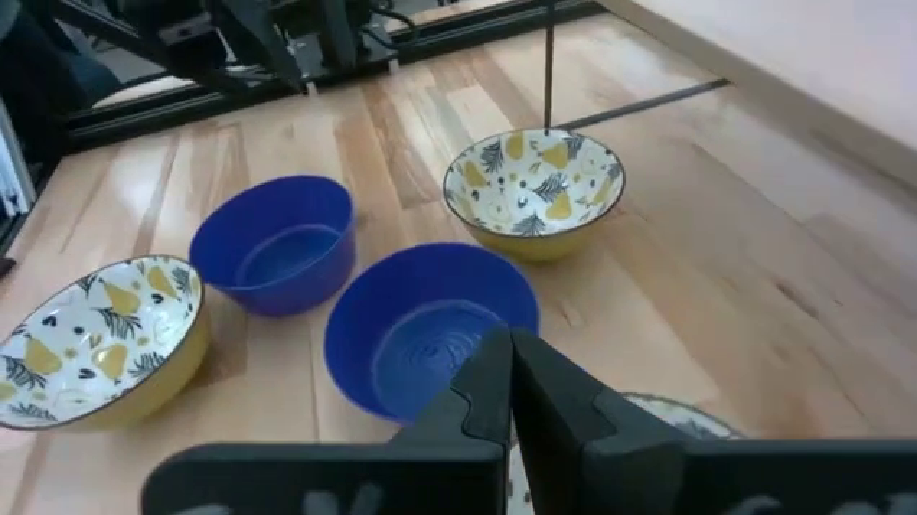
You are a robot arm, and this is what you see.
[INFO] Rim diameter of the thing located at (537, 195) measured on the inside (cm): 11
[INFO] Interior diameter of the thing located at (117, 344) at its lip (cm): 11
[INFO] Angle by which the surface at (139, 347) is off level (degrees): 26
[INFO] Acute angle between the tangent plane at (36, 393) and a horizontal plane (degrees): 67
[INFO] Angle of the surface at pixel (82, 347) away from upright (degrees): 32
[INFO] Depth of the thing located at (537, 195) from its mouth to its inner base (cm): 5
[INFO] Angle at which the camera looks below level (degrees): 45
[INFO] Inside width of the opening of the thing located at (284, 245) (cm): 11
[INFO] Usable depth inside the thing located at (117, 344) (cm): 4
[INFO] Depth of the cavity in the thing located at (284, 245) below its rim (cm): 4
